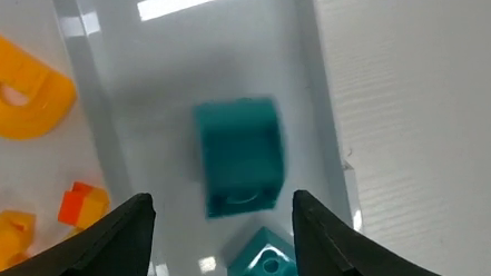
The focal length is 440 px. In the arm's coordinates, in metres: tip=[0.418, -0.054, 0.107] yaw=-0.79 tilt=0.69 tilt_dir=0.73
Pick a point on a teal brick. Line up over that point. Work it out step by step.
Teal brick: pixel (238, 154)
Spot straight below the gripper: (222, 169)
Offset right in the image ≈ 0.007 m
Offset up in the image ≈ 0.007 m
Image right, in the arm's axes = (cos(yaw), sin(yaw)) = (cos(-0.79), sin(-0.79)) = (0.704, -0.710)
Image up, in the arm's axes = (-sin(yaw), cos(yaw)) = (0.710, 0.704)
Move = offset right × image right + offset up × image up = 0.007 × (0.704, -0.710) + 0.007 × (0.710, 0.704) = (0.010, 0.000) m
New position = tip + move = (0.418, -0.054) + (0.010, 0.000) = (0.428, -0.054) m
Distance to move = √(0.010² + 0.000²) = 0.010 m
Lined up before moving (within 0.02 m)? 0.010 < 0.02, so yes
